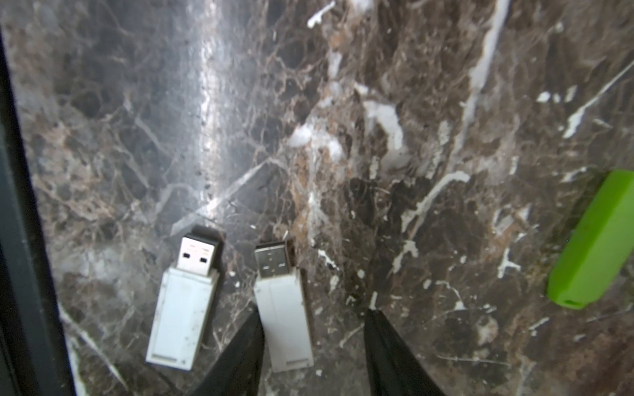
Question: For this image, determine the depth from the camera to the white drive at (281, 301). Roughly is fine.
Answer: 9 cm

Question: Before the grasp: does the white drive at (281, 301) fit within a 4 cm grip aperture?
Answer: Yes

